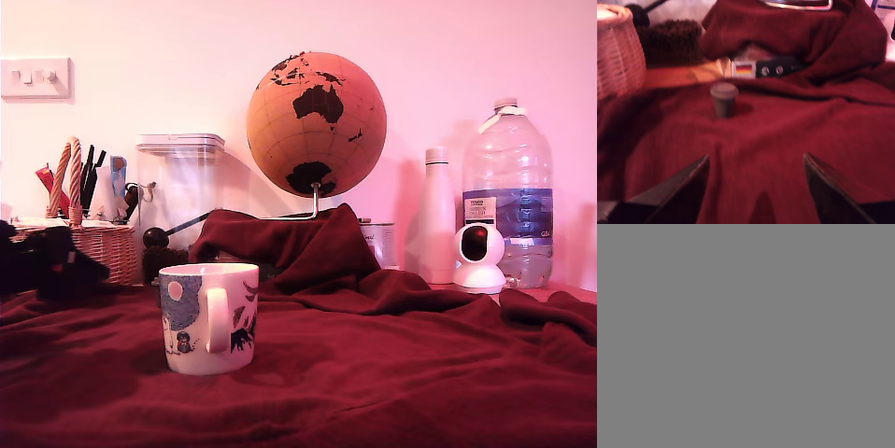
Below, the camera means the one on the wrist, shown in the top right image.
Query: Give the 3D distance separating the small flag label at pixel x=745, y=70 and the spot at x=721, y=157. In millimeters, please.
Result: about 171 millimetres
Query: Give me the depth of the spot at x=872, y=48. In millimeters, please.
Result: about 349 millimetres
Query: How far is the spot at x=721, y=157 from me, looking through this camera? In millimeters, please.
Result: about 220 millimetres
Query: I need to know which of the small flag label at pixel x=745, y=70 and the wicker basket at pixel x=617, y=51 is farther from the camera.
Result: the small flag label
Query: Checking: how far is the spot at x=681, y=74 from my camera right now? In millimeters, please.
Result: about 412 millimetres
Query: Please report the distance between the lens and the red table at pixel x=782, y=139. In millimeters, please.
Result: about 248 millimetres
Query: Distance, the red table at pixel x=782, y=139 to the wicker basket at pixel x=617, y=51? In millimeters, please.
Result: about 229 millimetres
